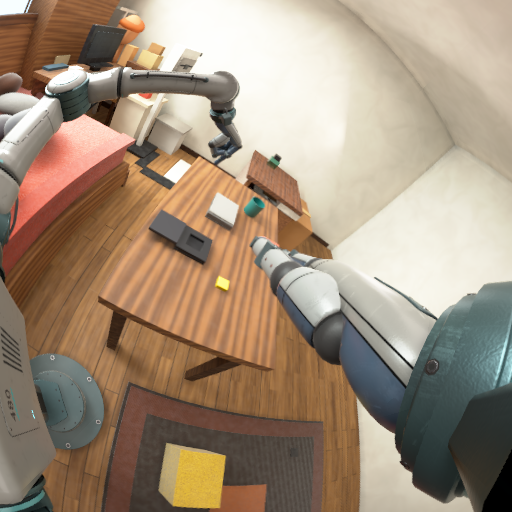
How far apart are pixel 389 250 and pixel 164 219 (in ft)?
9.864

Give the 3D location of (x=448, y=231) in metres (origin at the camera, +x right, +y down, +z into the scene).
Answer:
(2.377, -0.303, 2.073)

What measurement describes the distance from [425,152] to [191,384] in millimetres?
4041

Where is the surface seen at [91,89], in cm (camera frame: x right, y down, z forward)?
(-30.8, -31.2, 26.1)

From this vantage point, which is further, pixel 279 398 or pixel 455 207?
pixel 455 207

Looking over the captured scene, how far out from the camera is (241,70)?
2.124 meters

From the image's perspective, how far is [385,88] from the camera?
202.9 centimetres

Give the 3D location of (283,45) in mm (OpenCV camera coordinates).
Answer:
(328, -2509, 1856)

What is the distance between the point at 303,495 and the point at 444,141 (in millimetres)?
4610

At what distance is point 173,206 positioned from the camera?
1009 millimetres

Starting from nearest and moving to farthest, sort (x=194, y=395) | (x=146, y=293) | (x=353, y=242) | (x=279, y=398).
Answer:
(x=146, y=293)
(x=194, y=395)
(x=279, y=398)
(x=353, y=242)

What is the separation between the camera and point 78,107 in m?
0.265

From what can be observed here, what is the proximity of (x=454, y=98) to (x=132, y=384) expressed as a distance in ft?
12.898

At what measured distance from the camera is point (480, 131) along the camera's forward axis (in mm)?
1376

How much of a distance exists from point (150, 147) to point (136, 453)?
3.014 meters

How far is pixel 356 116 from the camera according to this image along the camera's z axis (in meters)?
2.385

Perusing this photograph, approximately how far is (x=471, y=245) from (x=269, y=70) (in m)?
3.138

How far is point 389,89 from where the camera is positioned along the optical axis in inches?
79.70

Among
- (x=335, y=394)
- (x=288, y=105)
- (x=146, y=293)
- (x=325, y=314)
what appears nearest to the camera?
(x=325, y=314)

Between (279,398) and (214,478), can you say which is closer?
(214,478)

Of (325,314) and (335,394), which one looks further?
(335,394)

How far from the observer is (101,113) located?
2.226 m

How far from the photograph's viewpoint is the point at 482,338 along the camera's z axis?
0.026 metres
